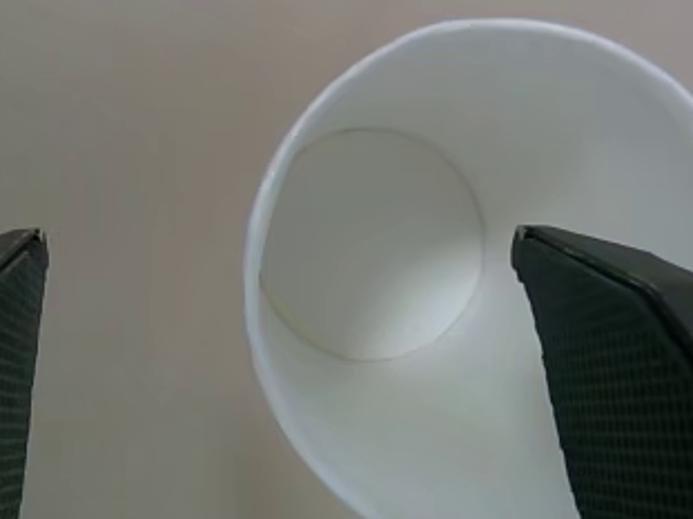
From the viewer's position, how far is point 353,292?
0.214 meters

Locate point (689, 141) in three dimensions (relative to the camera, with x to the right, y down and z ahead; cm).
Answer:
(5.2, -1.9, 14.4)

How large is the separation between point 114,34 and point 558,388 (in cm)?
13.9

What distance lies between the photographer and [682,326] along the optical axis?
3.16 inches

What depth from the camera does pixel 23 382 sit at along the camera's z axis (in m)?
0.089

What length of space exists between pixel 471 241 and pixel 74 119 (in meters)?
0.100

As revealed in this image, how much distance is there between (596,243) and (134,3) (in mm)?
136

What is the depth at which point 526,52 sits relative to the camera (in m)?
0.145

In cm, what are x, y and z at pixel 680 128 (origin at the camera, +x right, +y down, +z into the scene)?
(5.1, -2.1, 14.3)

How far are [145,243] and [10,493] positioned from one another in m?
0.124

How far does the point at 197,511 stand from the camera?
0.207 m

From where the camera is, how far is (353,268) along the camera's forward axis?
0.702 ft

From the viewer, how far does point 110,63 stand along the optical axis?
0.198 meters

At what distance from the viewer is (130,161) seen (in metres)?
0.202

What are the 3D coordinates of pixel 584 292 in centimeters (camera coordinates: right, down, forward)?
(2.3, 0.3, 9.3)

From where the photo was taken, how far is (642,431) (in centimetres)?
8.3
